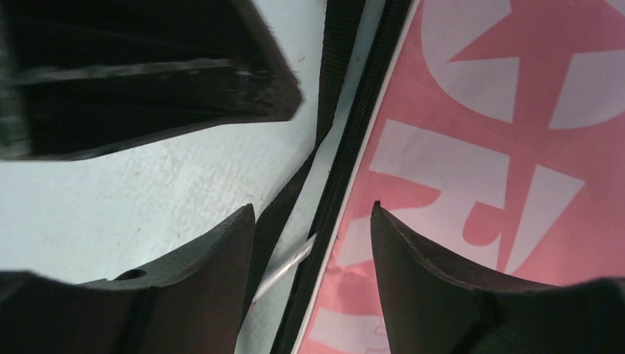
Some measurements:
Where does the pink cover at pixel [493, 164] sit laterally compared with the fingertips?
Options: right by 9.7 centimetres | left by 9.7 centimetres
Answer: right by 9.7 centimetres
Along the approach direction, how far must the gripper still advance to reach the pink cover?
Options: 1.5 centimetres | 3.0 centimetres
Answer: 3.0 centimetres
